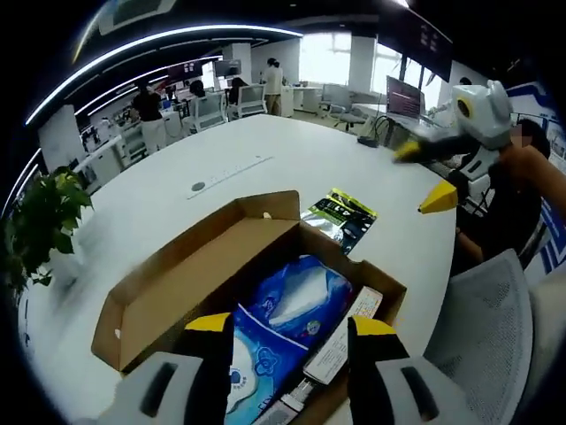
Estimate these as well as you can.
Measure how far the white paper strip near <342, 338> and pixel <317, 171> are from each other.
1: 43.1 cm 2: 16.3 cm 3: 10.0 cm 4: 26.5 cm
1
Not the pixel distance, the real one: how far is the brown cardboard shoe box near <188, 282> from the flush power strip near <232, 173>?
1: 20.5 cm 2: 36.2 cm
2
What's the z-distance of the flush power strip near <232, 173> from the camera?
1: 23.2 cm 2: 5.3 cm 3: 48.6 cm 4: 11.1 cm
3
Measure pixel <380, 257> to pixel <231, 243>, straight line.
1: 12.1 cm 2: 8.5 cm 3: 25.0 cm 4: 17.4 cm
3
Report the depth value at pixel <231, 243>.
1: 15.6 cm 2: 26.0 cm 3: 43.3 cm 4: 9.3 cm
2
